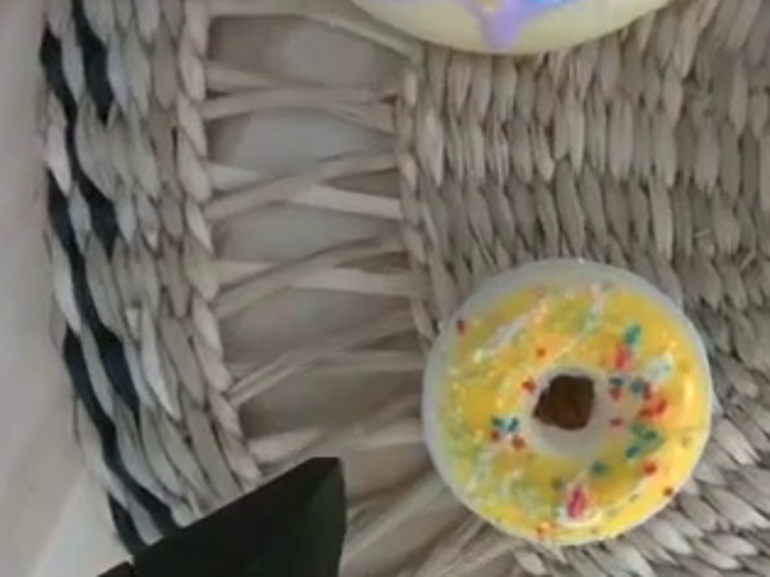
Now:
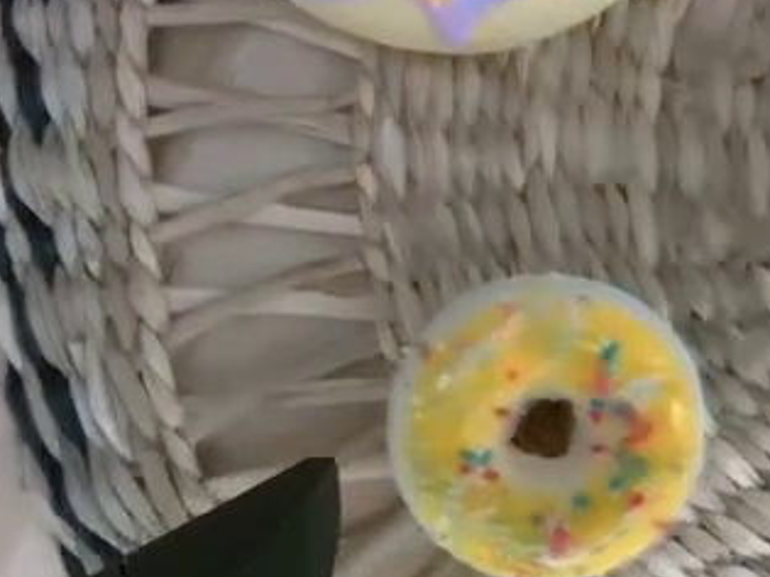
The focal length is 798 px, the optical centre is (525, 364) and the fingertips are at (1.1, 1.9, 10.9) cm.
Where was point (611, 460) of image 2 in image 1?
[627, 432]
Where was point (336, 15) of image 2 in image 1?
[392, 16]
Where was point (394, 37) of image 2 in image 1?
[445, 38]
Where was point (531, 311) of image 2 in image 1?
[560, 293]
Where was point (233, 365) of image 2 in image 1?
[277, 334]
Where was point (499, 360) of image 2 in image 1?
[530, 337]
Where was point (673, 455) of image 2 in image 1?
[683, 430]
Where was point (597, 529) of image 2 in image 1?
[612, 494]
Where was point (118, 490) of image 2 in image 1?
[167, 448]
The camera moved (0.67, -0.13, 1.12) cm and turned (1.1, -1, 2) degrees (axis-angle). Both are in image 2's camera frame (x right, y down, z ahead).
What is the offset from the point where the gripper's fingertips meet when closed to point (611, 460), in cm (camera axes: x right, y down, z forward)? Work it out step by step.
In image 1: (627, 432)
Lens distortion: small
Corrected for the turn = (627, 432) rotated by (-1.1, 1, -2) degrees = (644, 444)
Shift in x = 644 - 611 = 33 px
Pixels from centre = 644 - 525 = 119 px
Depth = (focal length * move right - pixels from centre * move ahead) / shift = (798 * 0.67 - 119 * 1.12) / 33 = (534.66 - 133.28) / 33 = 401.38 / 33 = 12.2 cm
Right of the camera = (x - centre x) * depth / focal length = (611 - 525) * 12.2 / 798 = 1.3 cm
Down from the camera = (y - centre y) * depth / focal length = (460 - 364) * 12.2 / 798 = 1.5 cm
From the fingertips = (right, down, depth) - fingertips = (1.3, 1.5, 12.2) - (1.1, 1.9, 10.9) = (0.2, -0.4, 1.3) cm
Between the fingers? maybe
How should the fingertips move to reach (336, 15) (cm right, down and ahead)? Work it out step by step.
In image 1: (392, 16)
Lens distortion: small
Corrected for the turn = (392, 16) rotated by (-1.1, 1, -2) degrees = (396, 40)
Shift in x = 396 - 336 = 60 px
Pixels from centre = 396 - 525 = -129 px
Depth = (focal length * move right - pixels from centre * move ahead) / shift = (798 * 0.67 - (-129) * 1.12) / 60 = (534.66 - (-144.48)) / 60 = 679.14 / 60 = 11.3 cm
Right of the camera = (x - centre x) * depth / focal length = (336 - 525) * 11.3 / 798 = -2.7 cm
Down from the camera = (y - centre y) * depth / focal length = (15 - 364) * 11.3 / 798 = -4.9 cm
From the fingertips = (right, down, depth) - fingertips = (-2.7, -4.9, 11.3) - (1.1, 1.9, 10.9) = (-3.8, -6.8, 0.4) cm
Between the fingers? no
